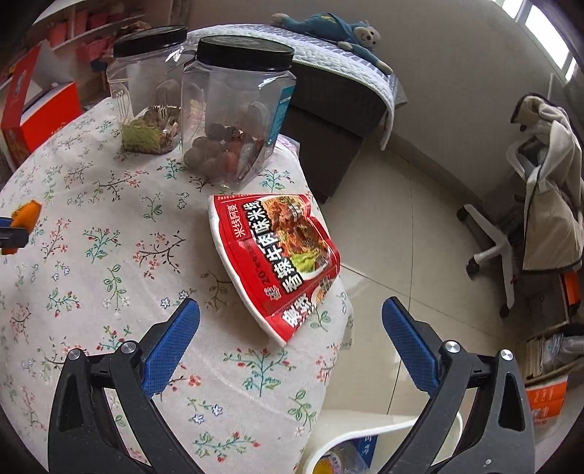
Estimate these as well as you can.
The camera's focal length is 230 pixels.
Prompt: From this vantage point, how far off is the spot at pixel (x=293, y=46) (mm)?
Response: Its depth is about 343 mm.

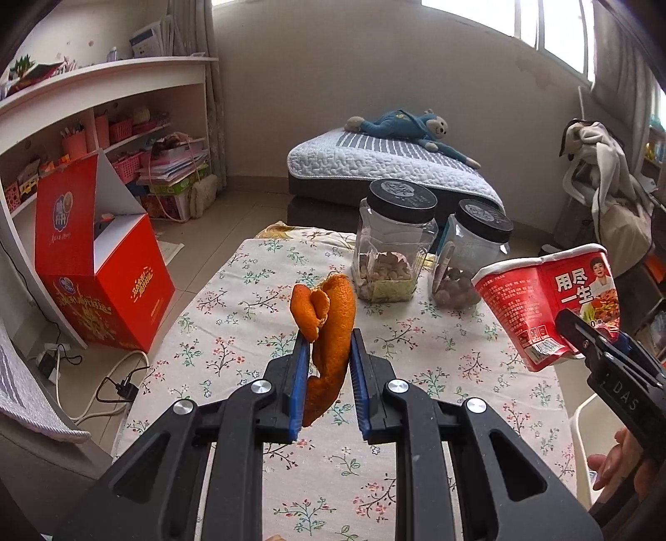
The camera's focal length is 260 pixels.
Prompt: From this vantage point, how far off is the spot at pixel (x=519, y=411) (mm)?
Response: Its depth is about 240 mm.

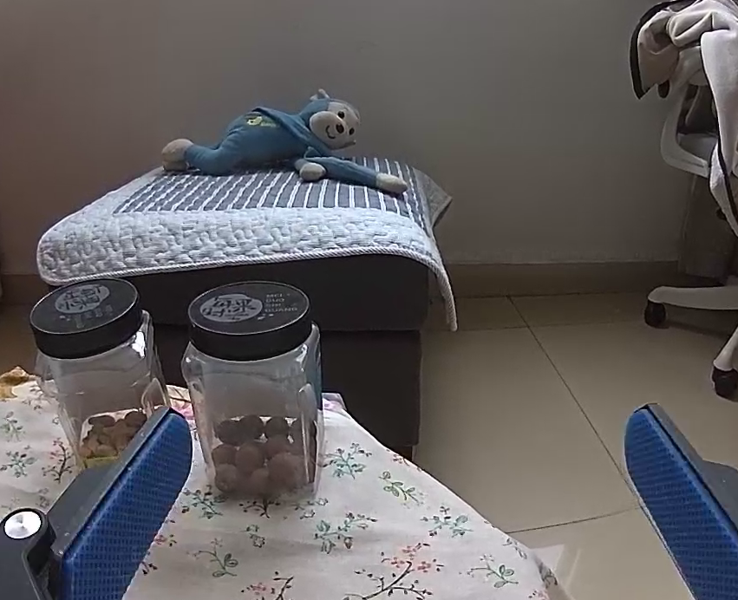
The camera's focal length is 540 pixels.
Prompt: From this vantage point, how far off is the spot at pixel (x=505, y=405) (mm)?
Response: Its depth is about 947 mm.

